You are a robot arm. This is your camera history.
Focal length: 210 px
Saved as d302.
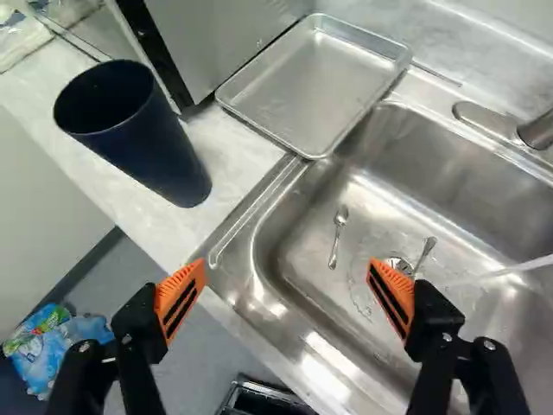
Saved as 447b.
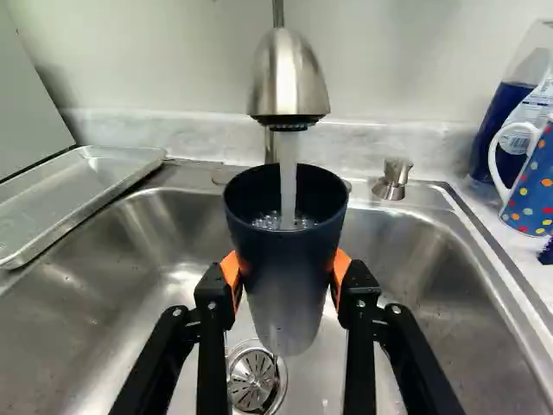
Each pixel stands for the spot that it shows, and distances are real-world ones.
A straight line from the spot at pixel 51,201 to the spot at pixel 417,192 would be twenty-five inches long.
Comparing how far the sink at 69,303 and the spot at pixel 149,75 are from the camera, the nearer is the sink at 69,303.
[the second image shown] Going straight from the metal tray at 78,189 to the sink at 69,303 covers eight inches.
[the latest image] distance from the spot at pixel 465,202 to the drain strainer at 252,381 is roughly eighteen inches
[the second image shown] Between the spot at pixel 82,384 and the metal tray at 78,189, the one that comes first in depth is the spot at pixel 82,384.
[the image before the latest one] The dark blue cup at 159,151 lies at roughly eight inches from the camera.
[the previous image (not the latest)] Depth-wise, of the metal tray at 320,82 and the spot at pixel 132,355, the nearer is the spot at pixel 132,355.
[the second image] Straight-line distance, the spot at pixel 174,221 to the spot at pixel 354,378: sixteen inches.
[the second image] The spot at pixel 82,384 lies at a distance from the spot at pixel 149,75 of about twenty-two inches.
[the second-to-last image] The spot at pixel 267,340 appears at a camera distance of ten inches.
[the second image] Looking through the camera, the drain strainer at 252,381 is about thirteen inches away.
